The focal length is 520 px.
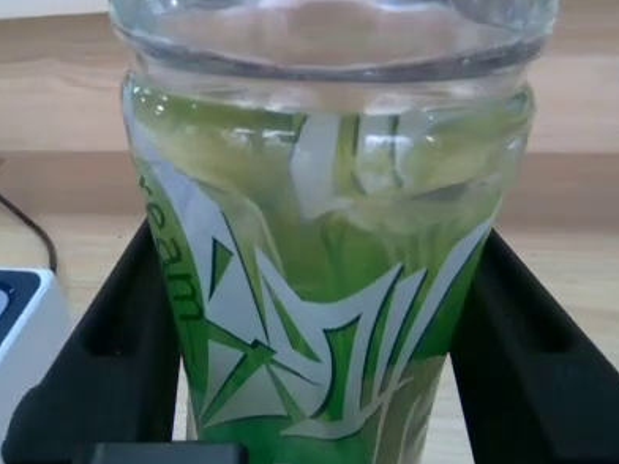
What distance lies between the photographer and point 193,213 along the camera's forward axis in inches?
3.00

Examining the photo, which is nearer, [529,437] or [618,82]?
[529,437]

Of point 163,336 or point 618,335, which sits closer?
point 163,336

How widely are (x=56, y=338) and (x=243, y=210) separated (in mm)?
214

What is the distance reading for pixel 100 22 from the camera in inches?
18.62

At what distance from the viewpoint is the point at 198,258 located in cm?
7.9

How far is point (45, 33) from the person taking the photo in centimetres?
48.6

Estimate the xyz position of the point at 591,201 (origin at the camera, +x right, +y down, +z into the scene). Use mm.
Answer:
(213, -24, 407)

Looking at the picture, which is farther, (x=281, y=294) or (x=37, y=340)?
(x=37, y=340)

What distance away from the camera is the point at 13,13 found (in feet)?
1.22

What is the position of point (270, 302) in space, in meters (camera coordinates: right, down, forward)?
(-0.006, 0.011, 0.079)

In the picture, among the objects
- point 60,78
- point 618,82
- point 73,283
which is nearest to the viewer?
point 73,283

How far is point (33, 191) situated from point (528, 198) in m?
0.43

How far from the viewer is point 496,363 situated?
0.283 feet

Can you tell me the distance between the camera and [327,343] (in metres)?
0.08

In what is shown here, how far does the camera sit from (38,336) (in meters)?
0.23

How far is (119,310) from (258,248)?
0.03 m

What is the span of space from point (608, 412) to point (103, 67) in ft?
1.71

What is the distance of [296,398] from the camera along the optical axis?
87 millimetres

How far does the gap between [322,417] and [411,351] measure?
19mm

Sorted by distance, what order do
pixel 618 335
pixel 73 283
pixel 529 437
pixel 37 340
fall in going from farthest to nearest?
pixel 73 283 > pixel 618 335 > pixel 37 340 > pixel 529 437

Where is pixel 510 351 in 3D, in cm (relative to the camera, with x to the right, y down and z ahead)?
(3.1, 1.9, 8.3)

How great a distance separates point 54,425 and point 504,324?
0.231ft
